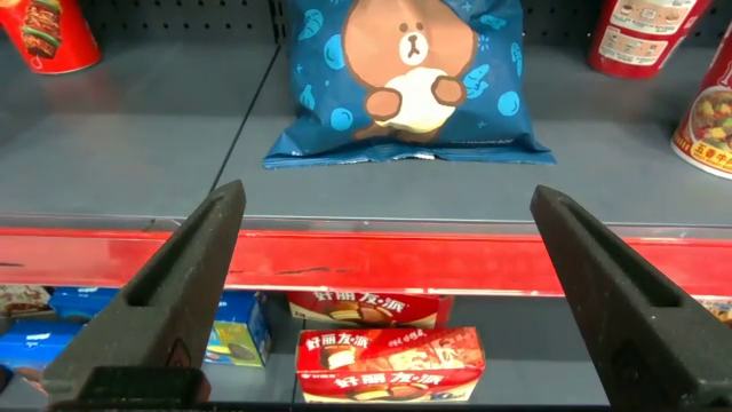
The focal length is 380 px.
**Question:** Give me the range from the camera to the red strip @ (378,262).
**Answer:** 242 mm from the camera.

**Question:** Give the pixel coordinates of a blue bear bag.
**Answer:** (407,74)

